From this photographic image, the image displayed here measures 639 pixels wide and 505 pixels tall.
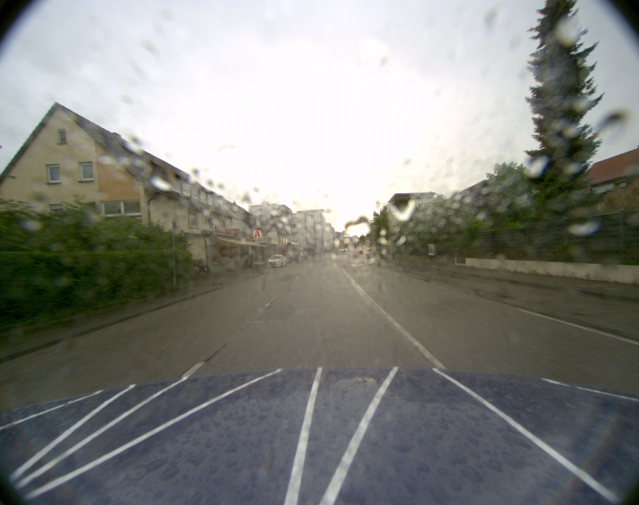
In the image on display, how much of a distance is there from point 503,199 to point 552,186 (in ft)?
72.1

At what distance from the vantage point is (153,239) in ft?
34.2

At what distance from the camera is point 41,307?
5.21 metres

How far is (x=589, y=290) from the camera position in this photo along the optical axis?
8459mm

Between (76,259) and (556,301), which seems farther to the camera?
(556,301)

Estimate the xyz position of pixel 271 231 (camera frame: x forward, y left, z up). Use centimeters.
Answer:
(5167, 1130, 535)

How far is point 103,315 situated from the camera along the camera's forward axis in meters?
6.72

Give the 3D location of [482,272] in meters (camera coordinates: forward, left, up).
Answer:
(13.02, -9.36, -1.04)

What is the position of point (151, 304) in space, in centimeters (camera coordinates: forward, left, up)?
(785, 593, -174)

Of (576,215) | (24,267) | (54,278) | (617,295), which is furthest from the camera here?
(576,215)

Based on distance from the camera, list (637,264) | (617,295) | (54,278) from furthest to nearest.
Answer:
(637,264) → (617,295) → (54,278)

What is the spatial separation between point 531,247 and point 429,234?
10457mm

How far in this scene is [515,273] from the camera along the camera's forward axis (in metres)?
11.8

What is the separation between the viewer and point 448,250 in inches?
739

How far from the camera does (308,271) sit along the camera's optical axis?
20.0 metres

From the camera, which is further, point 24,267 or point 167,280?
point 167,280

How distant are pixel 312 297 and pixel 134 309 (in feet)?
19.4

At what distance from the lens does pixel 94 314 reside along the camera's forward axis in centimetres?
650

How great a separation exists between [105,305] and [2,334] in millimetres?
2109

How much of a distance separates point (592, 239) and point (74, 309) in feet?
58.5

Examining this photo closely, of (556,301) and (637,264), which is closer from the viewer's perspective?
(637,264)

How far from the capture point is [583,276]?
8689 mm

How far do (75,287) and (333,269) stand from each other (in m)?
17.5
